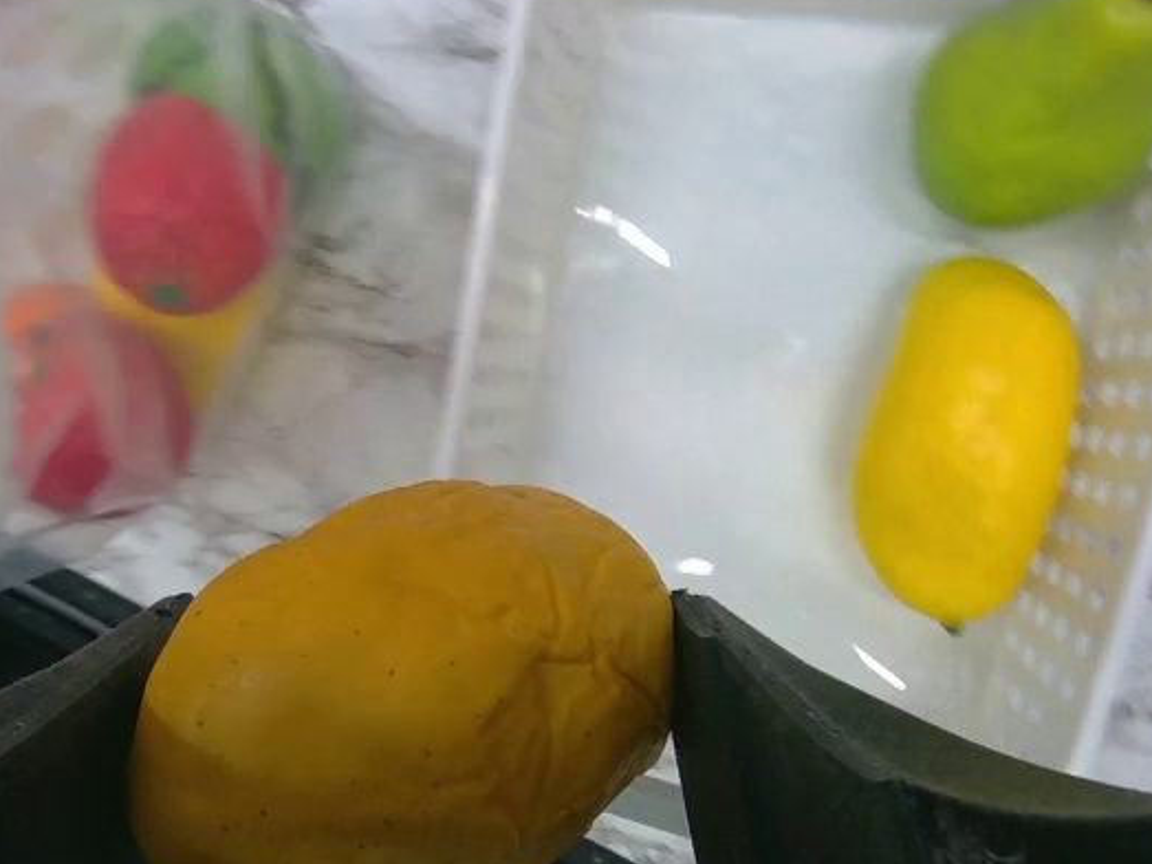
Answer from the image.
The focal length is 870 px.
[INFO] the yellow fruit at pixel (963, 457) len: 112 mm.
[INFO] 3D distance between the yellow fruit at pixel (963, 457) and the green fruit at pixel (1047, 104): 101 mm.
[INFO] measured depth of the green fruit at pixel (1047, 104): 233 mm.
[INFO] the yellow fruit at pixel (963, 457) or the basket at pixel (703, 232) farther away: The basket.
